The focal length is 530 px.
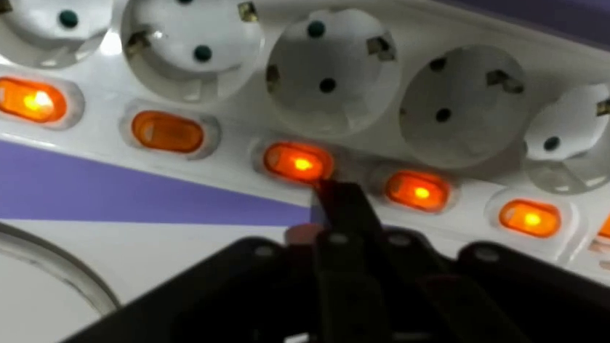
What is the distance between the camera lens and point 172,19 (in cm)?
15.8

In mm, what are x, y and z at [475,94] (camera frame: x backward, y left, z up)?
(-186, -56, 26)

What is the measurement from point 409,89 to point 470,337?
0.343 ft

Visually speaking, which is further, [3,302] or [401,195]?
[3,302]

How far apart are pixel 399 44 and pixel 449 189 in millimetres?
54

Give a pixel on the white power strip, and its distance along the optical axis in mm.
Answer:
(234,172), 170 mm

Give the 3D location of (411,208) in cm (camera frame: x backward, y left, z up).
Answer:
(-18.6, -3.5, -1.2)

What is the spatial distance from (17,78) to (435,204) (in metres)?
0.14

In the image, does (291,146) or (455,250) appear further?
(455,250)

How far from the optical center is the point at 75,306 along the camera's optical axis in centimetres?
22.5

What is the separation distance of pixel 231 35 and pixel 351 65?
0.04m

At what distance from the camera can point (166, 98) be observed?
15.2 centimetres

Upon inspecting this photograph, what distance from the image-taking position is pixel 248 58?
16.0 centimetres

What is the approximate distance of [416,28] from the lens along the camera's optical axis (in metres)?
0.15

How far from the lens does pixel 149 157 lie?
16.3 cm

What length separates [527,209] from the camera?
19.2 centimetres

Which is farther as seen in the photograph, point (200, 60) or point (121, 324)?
point (200, 60)

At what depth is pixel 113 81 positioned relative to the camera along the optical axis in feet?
0.49
